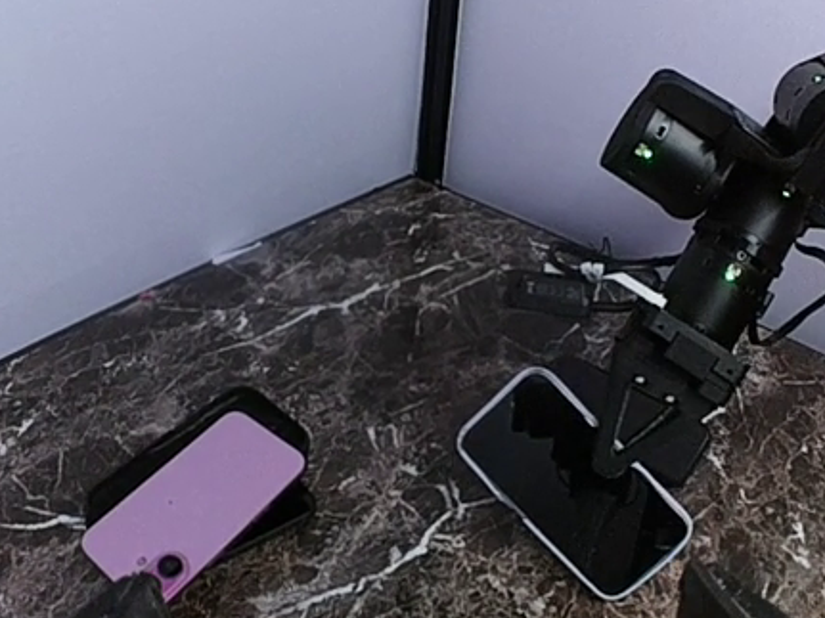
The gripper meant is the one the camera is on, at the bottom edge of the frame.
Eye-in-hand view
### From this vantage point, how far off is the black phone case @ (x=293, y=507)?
About 0.414 meters.

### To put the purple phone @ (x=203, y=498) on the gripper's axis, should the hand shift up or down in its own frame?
Down.

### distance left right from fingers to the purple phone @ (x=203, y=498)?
0.129 meters to the left.

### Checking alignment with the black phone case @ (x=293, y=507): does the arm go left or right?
Left.

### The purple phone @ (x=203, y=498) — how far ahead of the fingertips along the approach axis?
About 0.220 meters.

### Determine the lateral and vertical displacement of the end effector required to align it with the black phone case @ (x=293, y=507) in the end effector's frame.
0.080 meters to the left; 0.228 meters down.

